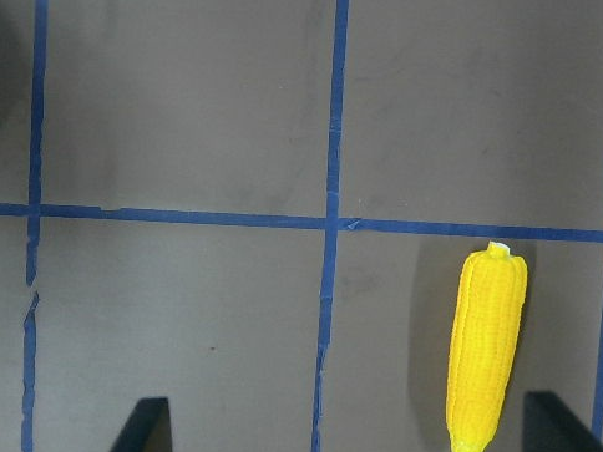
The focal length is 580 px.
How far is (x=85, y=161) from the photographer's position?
1.536 ft

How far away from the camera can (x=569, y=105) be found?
18.46 inches

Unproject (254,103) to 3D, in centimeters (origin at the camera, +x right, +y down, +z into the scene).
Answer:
(-3.8, -9.9, 46.5)

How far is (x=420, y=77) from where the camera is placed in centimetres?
46.5

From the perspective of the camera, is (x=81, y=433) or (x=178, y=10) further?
(x=81, y=433)

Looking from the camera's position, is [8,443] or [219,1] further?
[8,443]

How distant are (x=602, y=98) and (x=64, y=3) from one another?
443 millimetres

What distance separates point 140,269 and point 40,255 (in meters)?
0.082

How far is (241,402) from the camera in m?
0.491

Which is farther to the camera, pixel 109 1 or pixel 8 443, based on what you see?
pixel 8 443

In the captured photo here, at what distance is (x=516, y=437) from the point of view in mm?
499

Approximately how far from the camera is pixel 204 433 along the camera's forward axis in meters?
0.493

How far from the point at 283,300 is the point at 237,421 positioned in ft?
0.360

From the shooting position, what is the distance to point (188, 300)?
48.1 centimetres

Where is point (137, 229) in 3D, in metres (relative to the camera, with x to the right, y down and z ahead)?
(-0.134, 0.003, 0.475)

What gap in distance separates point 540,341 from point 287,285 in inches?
8.57

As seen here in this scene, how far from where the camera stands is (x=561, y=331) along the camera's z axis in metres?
0.490

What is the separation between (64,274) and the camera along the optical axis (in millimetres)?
478

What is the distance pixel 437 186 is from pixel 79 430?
0.362 metres

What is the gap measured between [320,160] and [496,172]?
0.475 feet

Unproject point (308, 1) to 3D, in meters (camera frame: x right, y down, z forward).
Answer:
(0.005, -0.180, 0.457)
